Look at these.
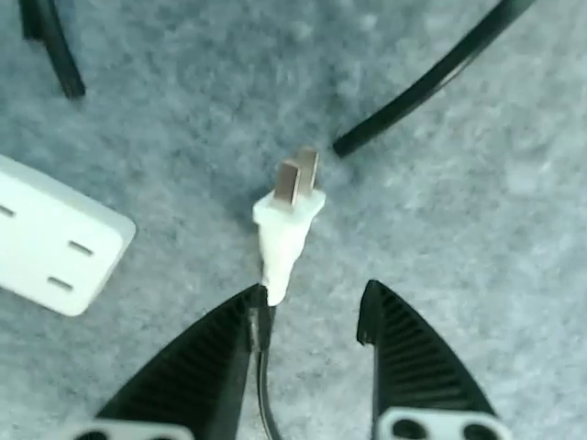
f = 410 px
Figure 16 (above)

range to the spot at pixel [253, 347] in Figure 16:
11.1cm
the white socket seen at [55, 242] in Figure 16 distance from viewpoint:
13.2cm
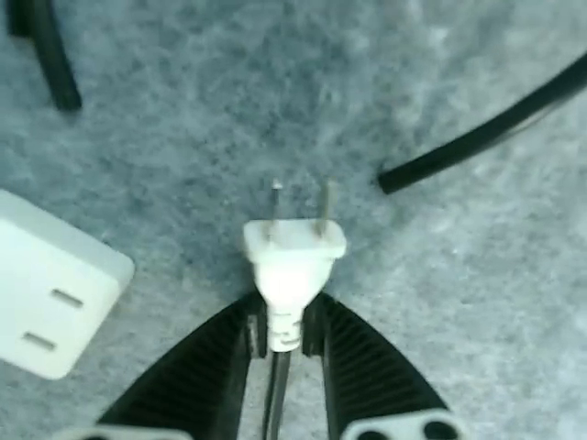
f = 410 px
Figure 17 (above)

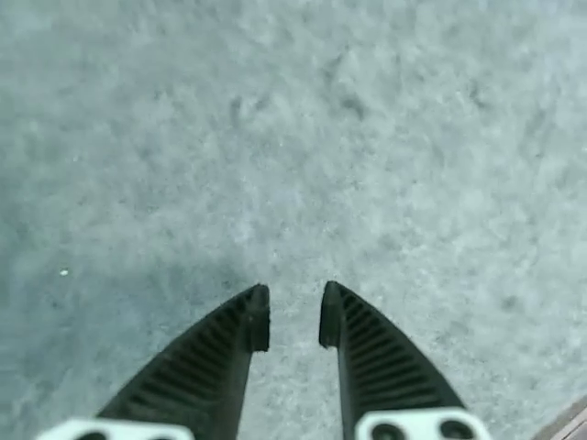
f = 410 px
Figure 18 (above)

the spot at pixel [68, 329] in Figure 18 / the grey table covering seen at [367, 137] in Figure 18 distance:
13.1cm
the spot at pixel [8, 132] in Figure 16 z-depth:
12.2cm
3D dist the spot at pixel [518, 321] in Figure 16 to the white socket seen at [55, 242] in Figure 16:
15.9cm
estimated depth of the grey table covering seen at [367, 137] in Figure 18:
15.7cm
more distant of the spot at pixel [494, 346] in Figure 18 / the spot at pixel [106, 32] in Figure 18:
the spot at pixel [494, 346] in Figure 18
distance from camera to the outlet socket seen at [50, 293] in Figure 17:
11.3cm
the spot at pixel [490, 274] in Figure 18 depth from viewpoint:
17.1cm
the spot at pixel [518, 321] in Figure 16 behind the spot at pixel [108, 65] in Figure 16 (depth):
3.3cm
